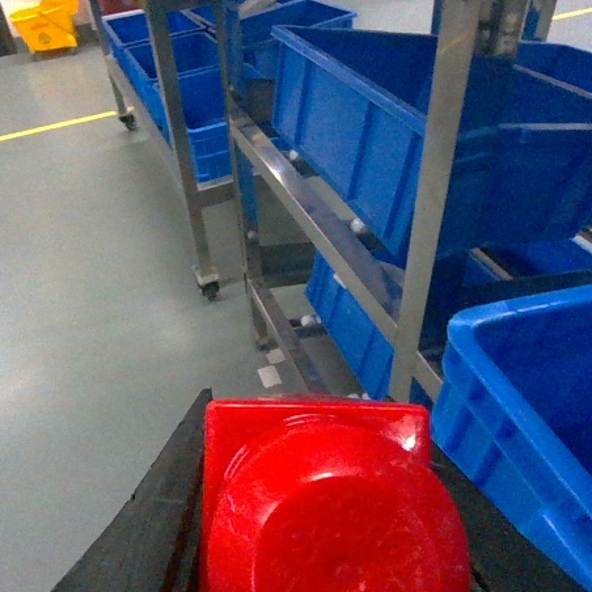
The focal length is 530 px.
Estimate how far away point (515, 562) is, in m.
0.061
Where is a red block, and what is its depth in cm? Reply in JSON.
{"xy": [332, 514], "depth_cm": 6.3}
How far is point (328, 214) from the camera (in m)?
0.750
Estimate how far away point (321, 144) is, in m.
0.798
